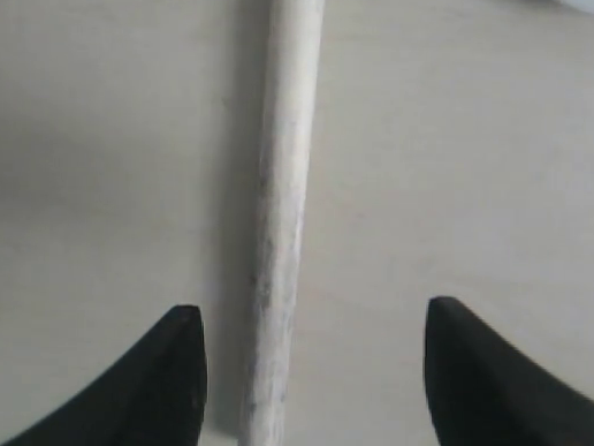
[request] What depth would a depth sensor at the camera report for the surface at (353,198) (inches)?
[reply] 6.7
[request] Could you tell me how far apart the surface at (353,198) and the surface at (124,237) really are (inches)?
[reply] 2.8
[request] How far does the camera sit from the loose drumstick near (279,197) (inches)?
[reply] 6.8
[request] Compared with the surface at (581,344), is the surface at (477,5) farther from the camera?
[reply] No
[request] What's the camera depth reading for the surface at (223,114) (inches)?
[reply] 6.6
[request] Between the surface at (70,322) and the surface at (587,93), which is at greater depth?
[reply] surface at (70,322)
